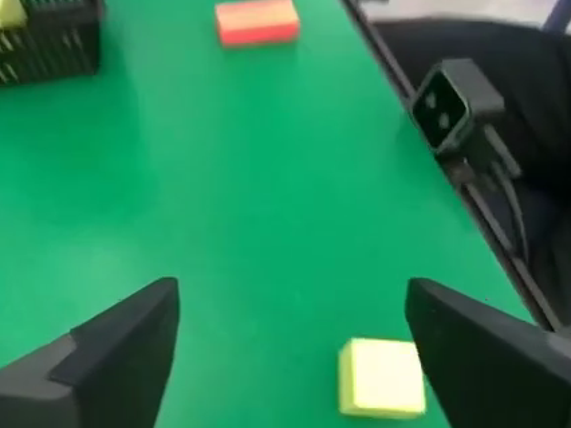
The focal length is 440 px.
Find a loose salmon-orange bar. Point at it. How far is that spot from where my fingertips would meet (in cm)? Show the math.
Where the fingertips would meet: at (293, 300), depth ≈ 11.0 cm
Loose salmon-orange bar: at (259, 20), depth ≈ 34.8 cm
Forward = object depth - fingertip depth = 34.8 - 11.0 = 23.8 cm
Right of the fingertips ≈ -0.5 cm
Down from the fingertips ≈ -18.3 cm
Straight-line distance = √(forward² + right² + down²) = √(23.8² + (-0.5)² + (-18.3)²) = 30.0 cm
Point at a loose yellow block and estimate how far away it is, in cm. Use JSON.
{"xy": [381, 379], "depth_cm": 20.2}
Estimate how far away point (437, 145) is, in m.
0.298
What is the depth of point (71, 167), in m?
0.293
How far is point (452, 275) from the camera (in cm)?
27.0
